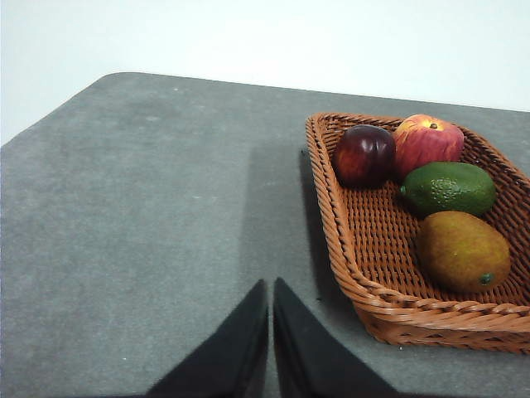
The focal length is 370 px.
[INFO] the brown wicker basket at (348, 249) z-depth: 22.6 cm
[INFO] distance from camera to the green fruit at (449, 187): 32.7 cm
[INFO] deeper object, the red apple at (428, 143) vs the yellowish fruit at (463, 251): the red apple
